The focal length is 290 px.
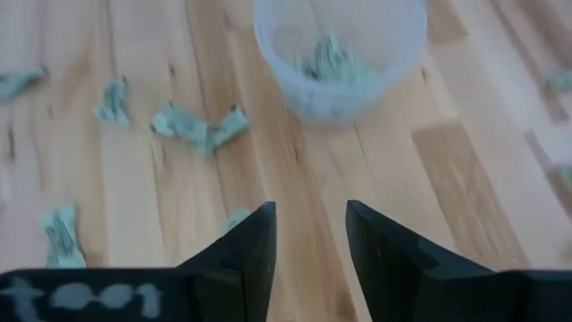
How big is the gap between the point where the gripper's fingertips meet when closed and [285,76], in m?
0.094

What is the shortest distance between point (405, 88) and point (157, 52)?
0.777 ft

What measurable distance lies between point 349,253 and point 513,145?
0.542ft

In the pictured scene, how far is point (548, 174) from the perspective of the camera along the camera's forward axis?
0.754ft

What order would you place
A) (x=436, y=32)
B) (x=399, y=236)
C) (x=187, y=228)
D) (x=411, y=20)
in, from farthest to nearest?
1. (x=436, y=32)
2. (x=187, y=228)
3. (x=411, y=20)
4. (x=399, y=236)

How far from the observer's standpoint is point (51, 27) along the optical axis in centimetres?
29.5

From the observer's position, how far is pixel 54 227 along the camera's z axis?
8.84 inches

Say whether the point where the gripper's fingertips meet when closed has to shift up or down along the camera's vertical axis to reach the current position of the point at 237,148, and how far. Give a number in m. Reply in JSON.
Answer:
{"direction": "up", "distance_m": 0.033}

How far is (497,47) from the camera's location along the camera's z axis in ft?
0.871

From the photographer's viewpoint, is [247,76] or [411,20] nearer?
[411,20]

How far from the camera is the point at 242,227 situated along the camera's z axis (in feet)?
0.266

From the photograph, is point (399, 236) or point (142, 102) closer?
point (399, 236)

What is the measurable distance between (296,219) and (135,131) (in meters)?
0.162

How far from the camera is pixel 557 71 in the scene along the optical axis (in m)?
0.256

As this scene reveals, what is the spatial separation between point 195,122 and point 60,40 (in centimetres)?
18.6

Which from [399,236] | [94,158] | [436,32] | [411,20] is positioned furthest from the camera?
[436,32]

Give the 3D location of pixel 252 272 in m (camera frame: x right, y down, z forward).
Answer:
(-0.008, 0.023, 0.062)

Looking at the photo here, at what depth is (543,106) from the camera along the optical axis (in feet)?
0.809

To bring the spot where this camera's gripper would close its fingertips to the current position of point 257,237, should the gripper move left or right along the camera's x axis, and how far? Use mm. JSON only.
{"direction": "left", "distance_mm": 18}

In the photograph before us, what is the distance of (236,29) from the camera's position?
0.284 metres

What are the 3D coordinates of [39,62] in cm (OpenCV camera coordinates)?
(-24.5, -10.0, 28.3)

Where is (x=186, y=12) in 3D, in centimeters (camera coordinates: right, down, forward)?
(-10.4, -15.4, 29.3)

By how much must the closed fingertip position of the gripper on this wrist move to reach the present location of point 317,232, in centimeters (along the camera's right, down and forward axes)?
(1.3, 3.4, 11.5)

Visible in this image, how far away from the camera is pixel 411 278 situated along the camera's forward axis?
0.205ft

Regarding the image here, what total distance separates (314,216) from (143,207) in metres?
0.140

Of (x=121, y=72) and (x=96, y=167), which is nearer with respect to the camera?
(x=96, y=167)

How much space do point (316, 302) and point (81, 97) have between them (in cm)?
27.6
